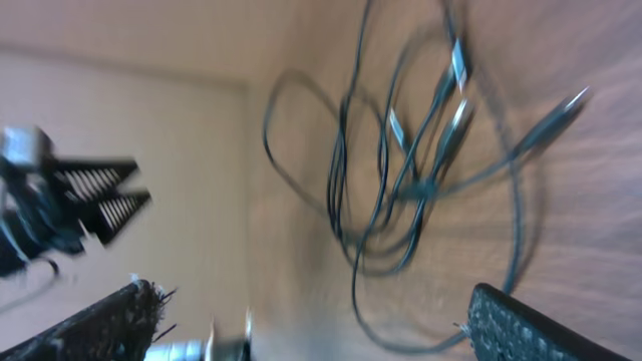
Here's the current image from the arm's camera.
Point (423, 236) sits 0.274 metres from the camera.
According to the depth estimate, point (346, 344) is 0.391 metres from the camera.
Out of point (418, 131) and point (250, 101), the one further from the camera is point (250, 101).
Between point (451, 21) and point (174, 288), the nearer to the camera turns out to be point (451, 21).
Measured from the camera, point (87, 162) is 0.307 metres away.
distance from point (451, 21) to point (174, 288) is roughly 0.862 metres
